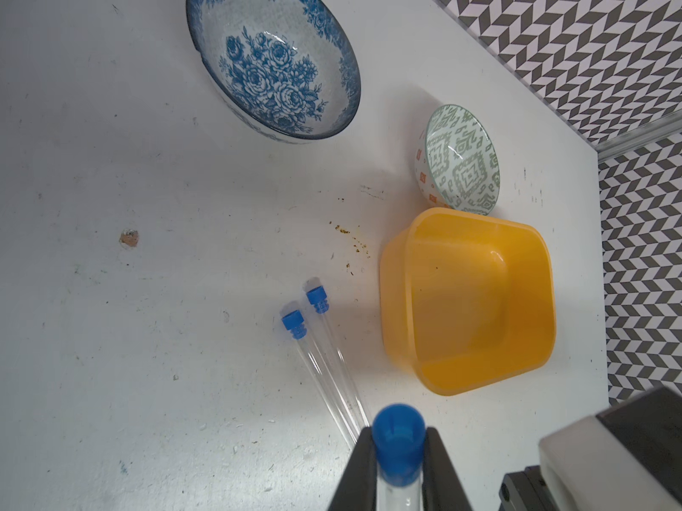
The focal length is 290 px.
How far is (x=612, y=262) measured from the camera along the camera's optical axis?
587 millimetres

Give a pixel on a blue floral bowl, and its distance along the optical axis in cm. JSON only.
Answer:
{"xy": [275, 71], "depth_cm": 26.7}

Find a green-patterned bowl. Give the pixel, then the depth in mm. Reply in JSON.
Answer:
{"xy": [460, 160], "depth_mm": 355}

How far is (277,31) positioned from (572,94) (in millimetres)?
587

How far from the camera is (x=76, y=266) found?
0.681 feet

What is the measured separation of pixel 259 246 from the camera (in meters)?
0.258

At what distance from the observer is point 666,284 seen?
50.1 centimetres

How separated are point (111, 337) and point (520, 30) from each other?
2.040 ft

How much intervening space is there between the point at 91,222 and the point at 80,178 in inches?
1.07

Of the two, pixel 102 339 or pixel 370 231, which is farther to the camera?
pixel 370 231

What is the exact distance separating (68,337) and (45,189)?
8.7 cm

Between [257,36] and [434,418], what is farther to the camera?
[434,418]

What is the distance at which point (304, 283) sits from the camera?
0.889 feet

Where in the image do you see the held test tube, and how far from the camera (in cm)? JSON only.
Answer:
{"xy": [398, 432], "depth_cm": 8.3}

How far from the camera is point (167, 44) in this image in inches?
9.89

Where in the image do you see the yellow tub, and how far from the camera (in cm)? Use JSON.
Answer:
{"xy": [469, 305], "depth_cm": 36.4}

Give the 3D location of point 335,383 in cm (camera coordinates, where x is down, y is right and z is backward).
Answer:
(11.5, -0.3, -26.9)

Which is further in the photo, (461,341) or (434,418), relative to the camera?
(461,341)

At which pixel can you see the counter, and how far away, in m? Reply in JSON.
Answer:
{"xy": [84, 198], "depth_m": 0.215}

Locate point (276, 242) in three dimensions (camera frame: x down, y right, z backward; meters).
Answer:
(-0.009, -0.053, -0.265)

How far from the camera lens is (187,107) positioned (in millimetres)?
251

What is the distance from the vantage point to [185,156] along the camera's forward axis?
244 mm
